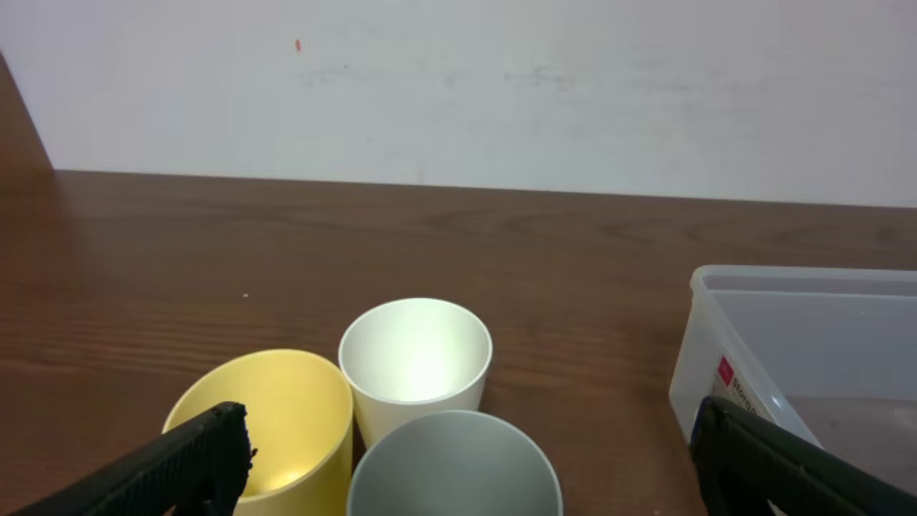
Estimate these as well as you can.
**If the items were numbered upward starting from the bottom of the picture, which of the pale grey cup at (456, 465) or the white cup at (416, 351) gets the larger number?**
The white cup.

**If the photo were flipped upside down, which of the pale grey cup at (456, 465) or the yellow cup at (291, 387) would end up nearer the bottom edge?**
The yellow cup.

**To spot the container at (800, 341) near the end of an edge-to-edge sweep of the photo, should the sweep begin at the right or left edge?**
Left.

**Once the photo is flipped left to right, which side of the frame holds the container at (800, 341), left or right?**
Left.

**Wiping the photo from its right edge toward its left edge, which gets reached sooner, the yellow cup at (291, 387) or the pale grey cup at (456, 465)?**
The pale grey cup.

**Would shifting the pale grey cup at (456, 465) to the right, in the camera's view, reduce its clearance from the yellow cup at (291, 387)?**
No.

